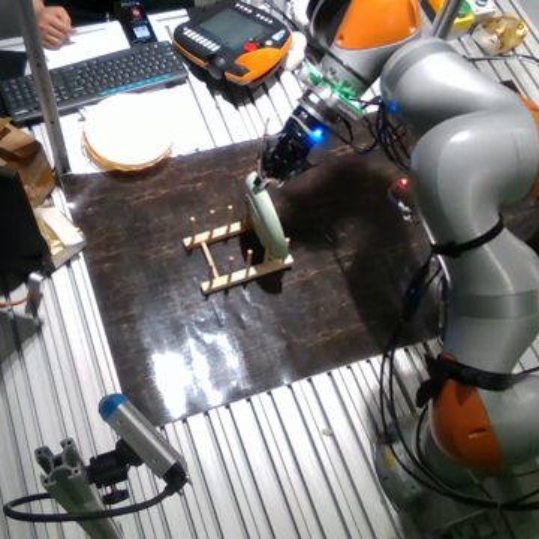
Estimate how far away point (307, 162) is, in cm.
134.0
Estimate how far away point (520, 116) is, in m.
0.921
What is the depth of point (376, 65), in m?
1.204
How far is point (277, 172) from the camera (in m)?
1.326
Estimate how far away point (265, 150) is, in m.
1.276
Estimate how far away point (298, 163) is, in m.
1.345
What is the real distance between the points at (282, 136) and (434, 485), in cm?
67.8
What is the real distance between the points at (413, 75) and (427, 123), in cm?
7.5
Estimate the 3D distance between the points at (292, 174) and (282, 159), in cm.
5.1
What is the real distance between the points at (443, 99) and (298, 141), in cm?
34.5
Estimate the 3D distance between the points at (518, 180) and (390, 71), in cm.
29.1
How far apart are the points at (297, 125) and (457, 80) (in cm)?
33.9
